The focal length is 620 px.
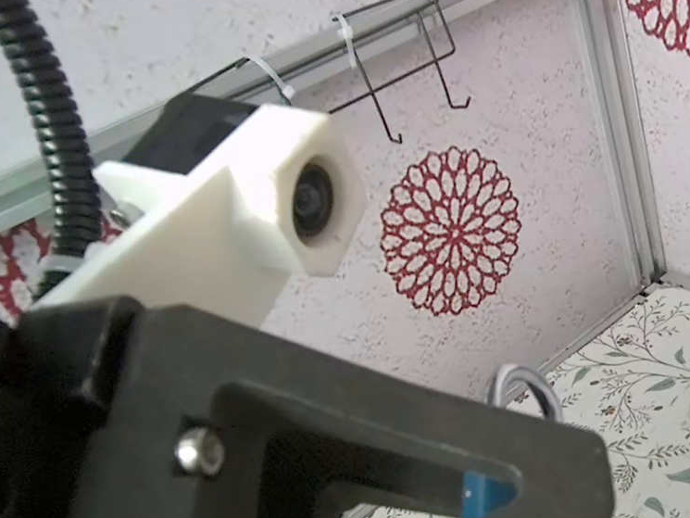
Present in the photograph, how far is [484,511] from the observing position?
0.341ft

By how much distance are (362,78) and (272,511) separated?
1.675 feet

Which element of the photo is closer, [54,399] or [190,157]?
[54,399]

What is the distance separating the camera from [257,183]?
161mm

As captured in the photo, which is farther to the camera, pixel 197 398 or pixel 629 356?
pixel 629 356

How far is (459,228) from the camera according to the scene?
681mm

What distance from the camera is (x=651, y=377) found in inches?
22.81

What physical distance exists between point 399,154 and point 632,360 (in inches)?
12.45

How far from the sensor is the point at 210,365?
11.3 cm

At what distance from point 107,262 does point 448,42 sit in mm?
533

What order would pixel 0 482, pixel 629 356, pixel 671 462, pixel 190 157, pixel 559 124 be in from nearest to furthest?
pixel 0 482, pixel 190 157, pixel 671 462, pixel 629 356, pixel 559 124

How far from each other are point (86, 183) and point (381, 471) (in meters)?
0.104

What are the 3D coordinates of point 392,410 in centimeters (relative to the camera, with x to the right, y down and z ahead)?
(0.8, 2.5, 10.8)

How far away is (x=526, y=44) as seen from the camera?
0.661 metres

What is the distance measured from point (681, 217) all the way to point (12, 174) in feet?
2.109

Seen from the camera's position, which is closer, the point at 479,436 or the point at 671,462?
the point at 479,436

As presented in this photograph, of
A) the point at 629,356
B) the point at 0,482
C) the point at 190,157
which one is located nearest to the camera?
the point at 0,482

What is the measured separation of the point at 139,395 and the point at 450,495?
5.5 centimetres

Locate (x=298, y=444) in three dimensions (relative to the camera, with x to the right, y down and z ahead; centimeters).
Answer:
(-0.8, 3.4, 12.5)

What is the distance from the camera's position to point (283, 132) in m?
0.167

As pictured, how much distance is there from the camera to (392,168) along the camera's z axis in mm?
643

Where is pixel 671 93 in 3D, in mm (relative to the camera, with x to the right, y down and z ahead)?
(351, -174, 635)

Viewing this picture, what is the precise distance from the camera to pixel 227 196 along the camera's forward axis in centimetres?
16.3
